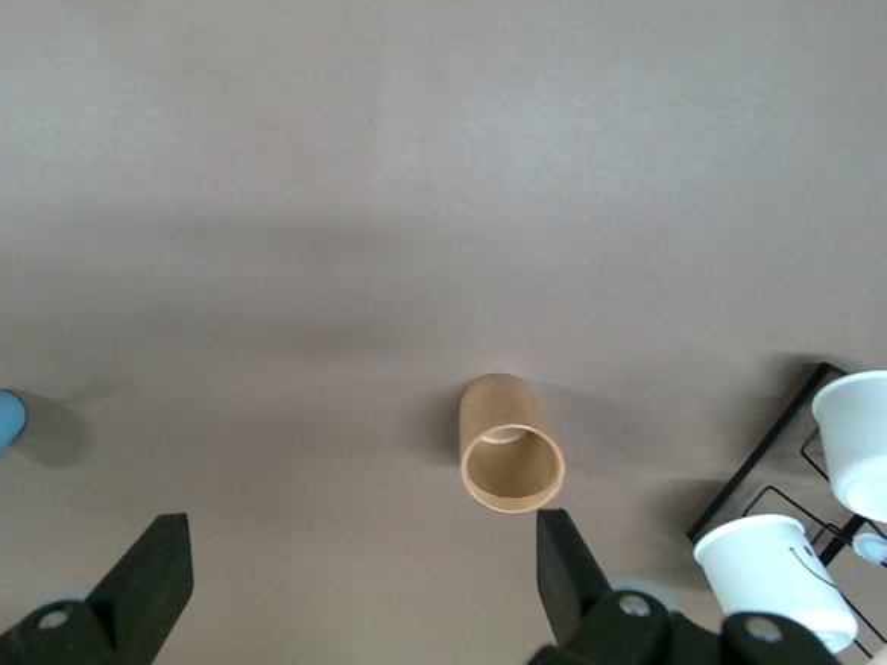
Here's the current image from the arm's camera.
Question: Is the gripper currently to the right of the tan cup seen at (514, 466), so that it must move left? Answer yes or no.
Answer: no

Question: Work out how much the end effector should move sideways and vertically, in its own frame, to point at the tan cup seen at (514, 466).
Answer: right: 4.5 inches and down: 5.2 inches

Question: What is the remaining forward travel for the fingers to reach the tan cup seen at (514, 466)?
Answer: ~14.1 inches

